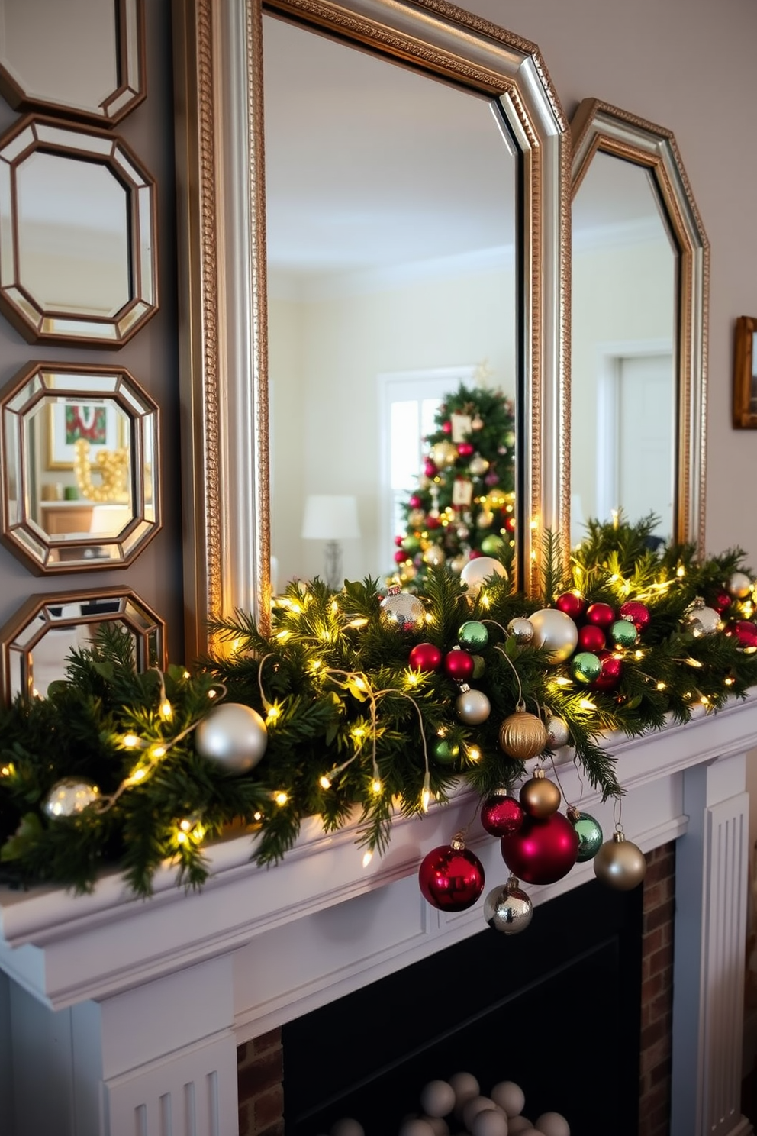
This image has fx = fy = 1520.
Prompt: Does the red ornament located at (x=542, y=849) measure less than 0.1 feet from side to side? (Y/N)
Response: N.

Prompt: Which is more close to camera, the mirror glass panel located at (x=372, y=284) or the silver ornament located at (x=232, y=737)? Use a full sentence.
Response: Weighing the mirror glass panel located at (x=372, y=284) against the silver ornament located at (x=232, y=737) for camera distance, the nearer is the silver ornament.

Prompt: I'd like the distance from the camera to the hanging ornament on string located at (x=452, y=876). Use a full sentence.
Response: In camera coordinates, the hanging ornament on string located at (x=452, y=876) has a depth of 5.9 feet.

